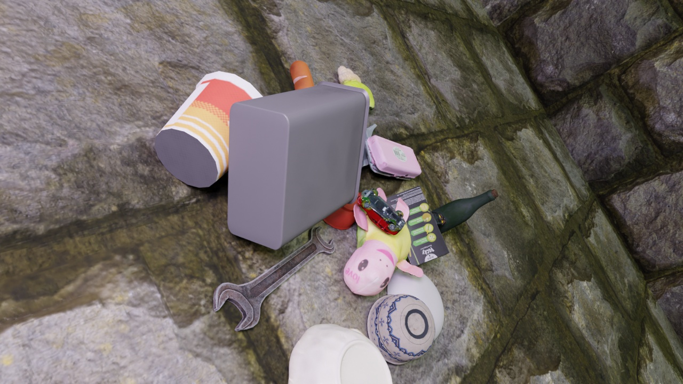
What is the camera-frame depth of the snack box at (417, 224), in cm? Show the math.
Edges: (404, 191), (430, 260)
Real span across the view ≈ 15.1 cm
Apparent span = sqrt((430 - 404)^2 + (260 - 191)^2) = 74 px
Focal length ≈ 490 px
Distance = focal length * real span / apparent span = 490 * 15.1 / 74 = 100.0 cm
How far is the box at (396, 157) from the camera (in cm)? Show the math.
Edges: (366, 150), (421, 170)
Real span across the view ≈ 12.7 cm
Apparent span = sqrt((421 - 366)^2 + (170 - 150)^2) = 59 px
Distance = focal length * real span / apparent span = 490 * 12.7 / 59 = 105.5 cm
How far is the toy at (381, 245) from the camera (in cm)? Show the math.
Edges: (358, 205), (358, 295)
Real span across the view ≈ 16.1 cm
Apparent span = 295 - 205 = 90 px
Distance = focal length * real span / apparent span = 490 * 16.1 / 90 = 87.7 cm
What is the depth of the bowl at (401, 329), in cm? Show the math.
Edges: (399, 294), (399, 364)
Real span across the view ≈ 11.6 cm
Apparent span = 364 - 294 = 70 px
Distance = focal length * real span / apparent span = 490 * 11.6 / 70 = 81.2 cm
